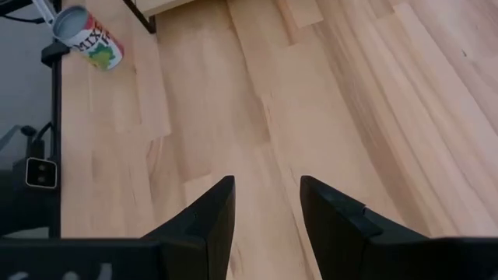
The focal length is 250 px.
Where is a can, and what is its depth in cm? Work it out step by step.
Pixel: (78, 30)
Endpoints: (79, 51), (99, 23)
Span in the image = √((99 - 79)² + (51 - 23)²) = 34 px
Real span ≈ 5.5 cm
Depth = focal length × real span / span in the image = 250 × 5.5 / 34 = 40.4 cm
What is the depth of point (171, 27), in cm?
45.0
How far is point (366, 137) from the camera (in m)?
0.325
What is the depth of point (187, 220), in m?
0.067
